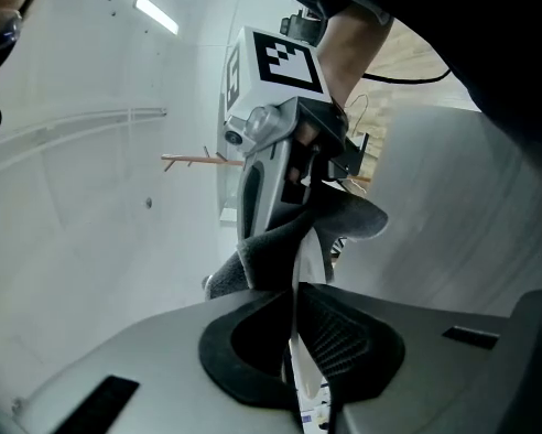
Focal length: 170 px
Prompt: Which of these is closer to the viewer: the spot at pixel [391, 62] or the spot at pixel [399, 140]?
Response: The spot at pixel [399, 140], it seems.

Prompt: Tell me how far into the scene the spot at pixel [231, 83] sits, measured from the camera. No need to be exact.
Response: I'd say 0.11 metres.

Prompt: Estimate the real-world distance between the spot at pixel [399, 140] and the spot at pixel [205, 252]. No need to be exact.
Response: Close to 5.64 metres.

Prompt: dist the spot at pixel [340, 145] to the spot at pixel [381, 115]? No need to be exact.
Response: My estimate is 1.91 metres.

Prompt: How distant is the spot at pixel [231, 83] from the spot at pixel [391, 62]? No need to be exact.
Response: Best guess: 2.22 metres.

Prompt: So how far away from us is the spot at pixel [381, 115] in this picture? No need to be exact.
Response: Depth: 1.33 metres.

Prompt: How far away from the viewer does the spot at pixel [340, 145] sit? No need to be exact.
Response: Somewhere near 0.12 metres.

